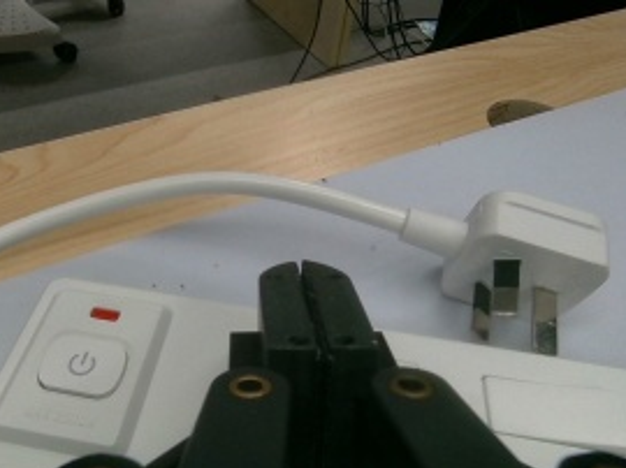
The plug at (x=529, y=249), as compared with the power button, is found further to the right in the image.
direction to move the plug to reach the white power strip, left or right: left
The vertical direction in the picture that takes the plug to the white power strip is down.
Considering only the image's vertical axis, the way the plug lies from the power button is up.
